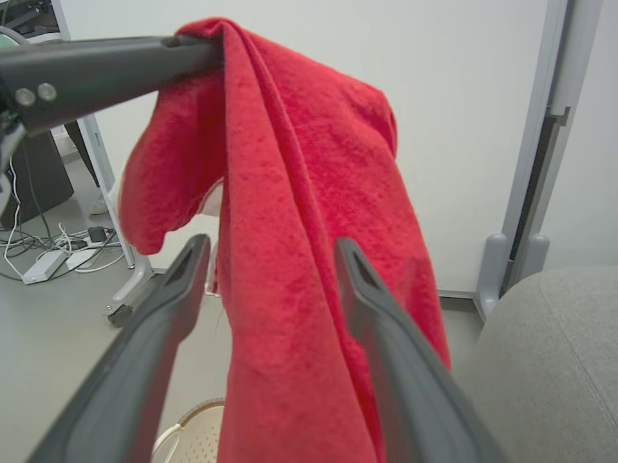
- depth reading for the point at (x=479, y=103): 61cm
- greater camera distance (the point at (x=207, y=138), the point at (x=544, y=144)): the point at (x=544, y=144)
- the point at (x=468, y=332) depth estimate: 80cm
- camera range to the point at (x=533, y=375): 35cm
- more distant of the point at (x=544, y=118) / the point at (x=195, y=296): the point at (x=544, y=118)
